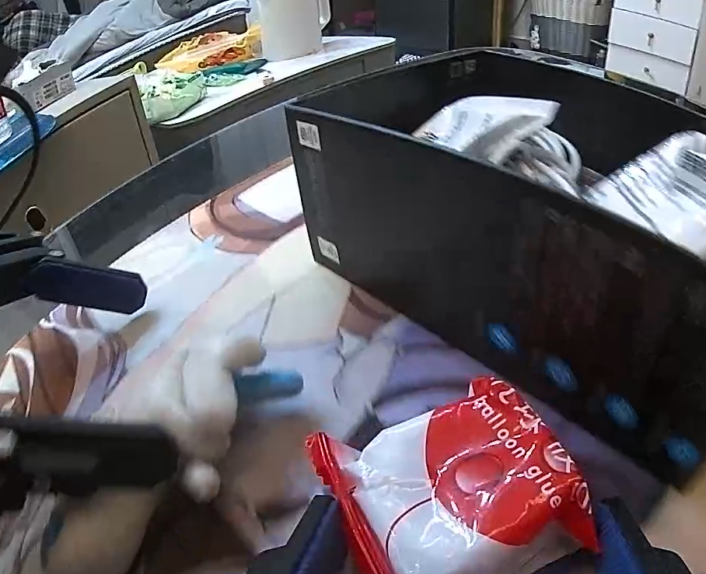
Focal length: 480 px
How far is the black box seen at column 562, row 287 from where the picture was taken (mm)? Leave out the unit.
110
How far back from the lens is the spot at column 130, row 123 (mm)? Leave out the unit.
646
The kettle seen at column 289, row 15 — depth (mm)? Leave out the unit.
982
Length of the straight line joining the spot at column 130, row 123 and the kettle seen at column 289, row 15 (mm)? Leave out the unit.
531
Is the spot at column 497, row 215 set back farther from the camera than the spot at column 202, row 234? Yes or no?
no
